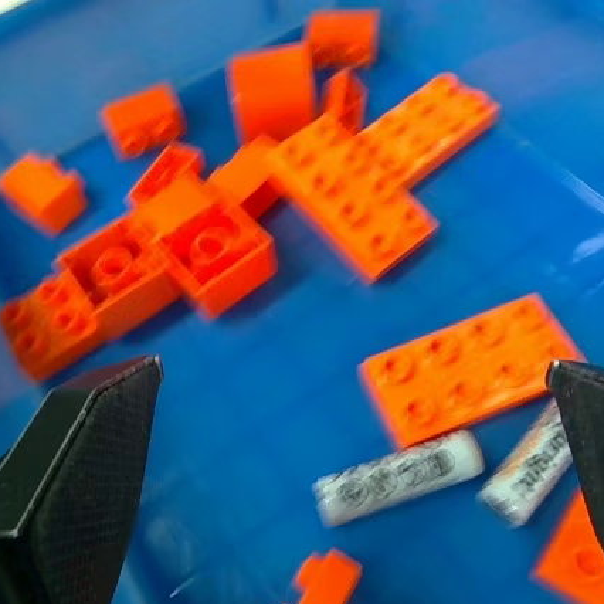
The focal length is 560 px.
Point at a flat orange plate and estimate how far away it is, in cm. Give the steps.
Position in the image: (470, 366)
Endpoints: (377, 408), (566, 333)
Span in pixels = √((566 - 377)² + (408 - 333)²) = 203 px
Actual span ≈ 6.4 cm
Depth = focal length × actual span / span in pixels = 560 × 6.4 / 203 = 17.7 cm
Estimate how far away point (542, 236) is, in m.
0.20
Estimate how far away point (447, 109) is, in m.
0.22
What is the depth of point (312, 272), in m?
0.20
